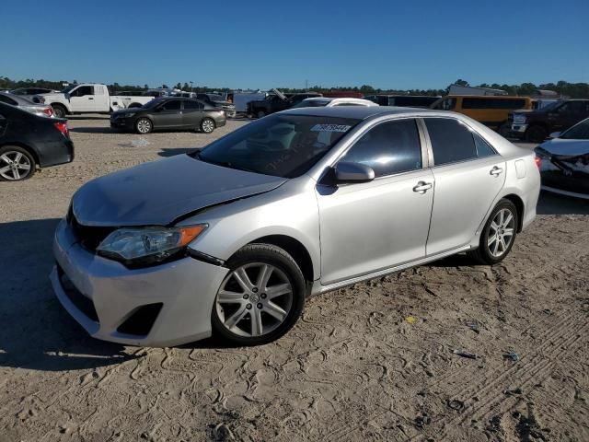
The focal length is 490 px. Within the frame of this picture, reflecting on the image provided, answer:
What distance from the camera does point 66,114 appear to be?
80.1ft

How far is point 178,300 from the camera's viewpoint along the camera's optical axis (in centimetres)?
287

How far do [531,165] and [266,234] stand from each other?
132 inches

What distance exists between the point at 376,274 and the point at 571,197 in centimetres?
577

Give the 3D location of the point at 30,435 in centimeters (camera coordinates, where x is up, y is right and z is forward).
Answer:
(-106, -131, 243)

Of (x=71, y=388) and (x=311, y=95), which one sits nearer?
(x=71, y=388)

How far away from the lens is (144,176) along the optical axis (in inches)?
148

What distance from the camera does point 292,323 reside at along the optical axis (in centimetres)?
338

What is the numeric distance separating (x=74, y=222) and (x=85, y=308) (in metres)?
0.67

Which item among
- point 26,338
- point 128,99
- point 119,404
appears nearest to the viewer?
point 119,404

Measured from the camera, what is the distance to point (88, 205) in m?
3.36

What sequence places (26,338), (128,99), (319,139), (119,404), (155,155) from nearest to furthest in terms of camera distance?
(119,404)
(26,338)
(319,139)
(155,155)
(128,99)

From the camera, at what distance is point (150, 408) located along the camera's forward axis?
8.78ft

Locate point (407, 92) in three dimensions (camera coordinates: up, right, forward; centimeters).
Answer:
(1709, 1501, 6544)

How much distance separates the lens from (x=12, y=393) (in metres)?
2.73

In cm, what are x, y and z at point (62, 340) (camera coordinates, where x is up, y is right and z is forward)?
(-79, -154, 327)

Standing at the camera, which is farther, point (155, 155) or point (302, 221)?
point (155, 155)

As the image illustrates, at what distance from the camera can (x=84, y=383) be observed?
9.37ft

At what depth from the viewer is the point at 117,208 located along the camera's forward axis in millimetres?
3152

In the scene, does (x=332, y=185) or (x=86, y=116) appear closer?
(x=332, y=185)

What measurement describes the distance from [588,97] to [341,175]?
5955 centimetres

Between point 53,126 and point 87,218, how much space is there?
5971mm

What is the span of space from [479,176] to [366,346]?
80.0 inches
